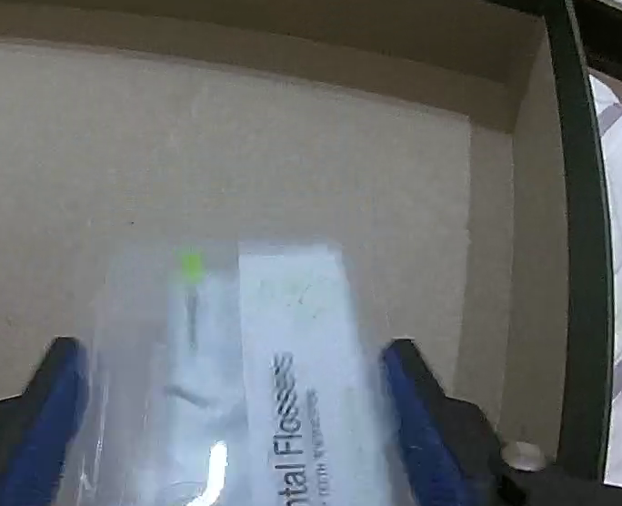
The scene depth at the spot at (x=43, y=303) is 155 mm.
The scene depth at the spot at (x=374, y=490) is 112 mm.
The scene depth at the spot at (x=274, y=270) is 133 mm.
The scene depth at the spot at (x=612, y=498) is 75 mm.
The scene depth at the spot at (x=576, y=343) is 119 mm.
The scene depth at the spot at (x=238, y=231) is 171 mm.
In camera coordinates, the spot at (x=41, y=278) has a depth of 159 mm.
